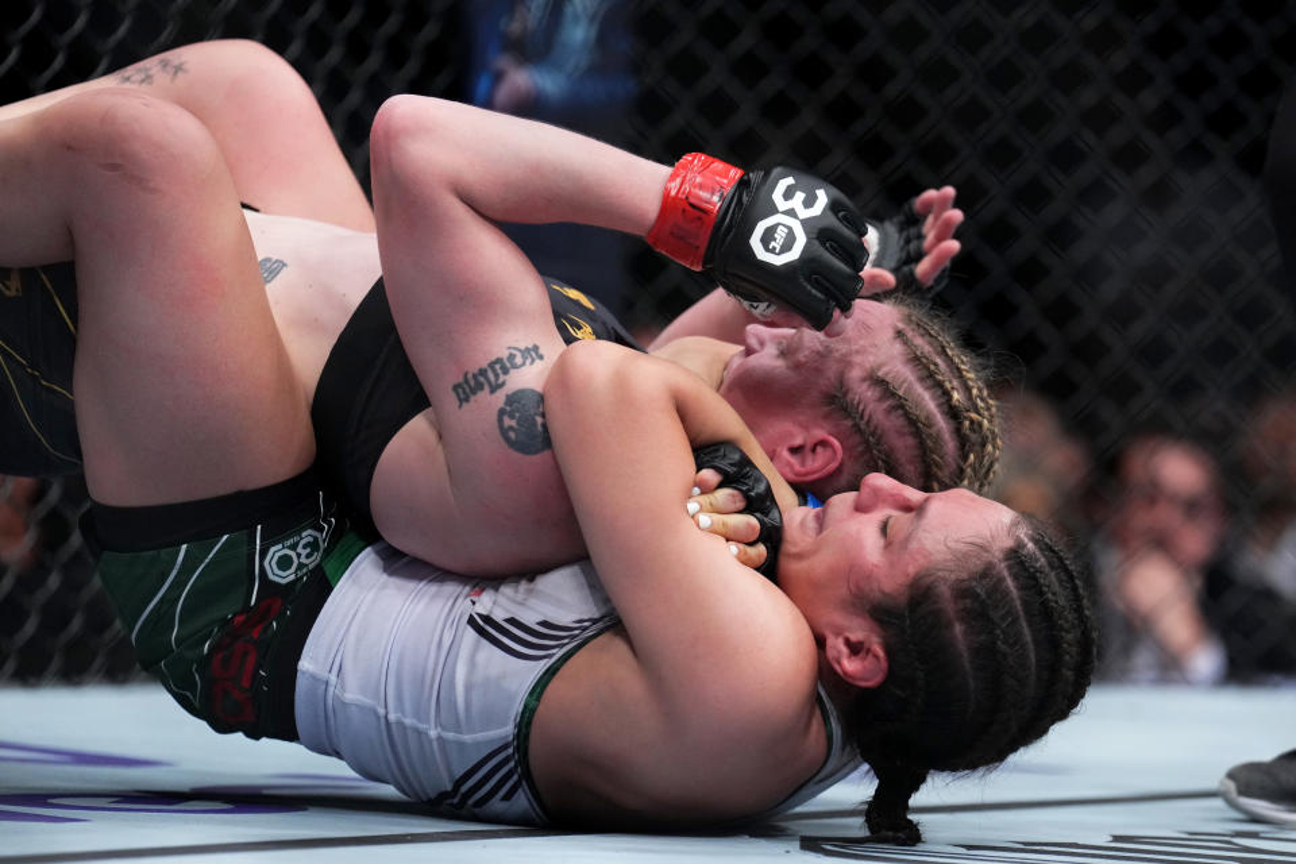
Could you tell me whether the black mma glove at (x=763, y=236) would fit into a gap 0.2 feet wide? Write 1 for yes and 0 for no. 0
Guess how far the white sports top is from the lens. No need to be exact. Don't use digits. Five feet.
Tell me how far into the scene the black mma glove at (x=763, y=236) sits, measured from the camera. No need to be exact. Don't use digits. Five feet.
